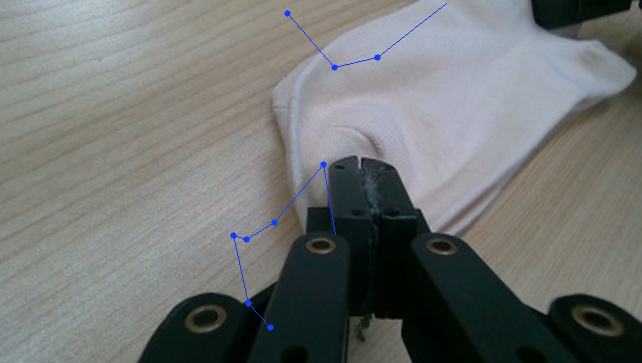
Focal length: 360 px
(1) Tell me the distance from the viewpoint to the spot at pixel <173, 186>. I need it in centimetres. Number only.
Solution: 10.4
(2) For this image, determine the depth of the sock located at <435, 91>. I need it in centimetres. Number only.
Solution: 14.0
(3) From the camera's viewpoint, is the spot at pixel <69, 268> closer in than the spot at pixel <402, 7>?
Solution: Yes.
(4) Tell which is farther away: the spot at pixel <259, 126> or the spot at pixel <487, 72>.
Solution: spot at pixel <487, 72>
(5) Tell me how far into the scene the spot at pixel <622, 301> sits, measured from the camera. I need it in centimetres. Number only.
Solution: 12.6
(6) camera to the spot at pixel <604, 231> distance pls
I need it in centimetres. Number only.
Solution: 14.0
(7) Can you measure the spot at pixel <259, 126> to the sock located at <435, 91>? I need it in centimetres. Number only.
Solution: 6.9
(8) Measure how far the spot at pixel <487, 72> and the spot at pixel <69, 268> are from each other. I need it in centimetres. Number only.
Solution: 16.8
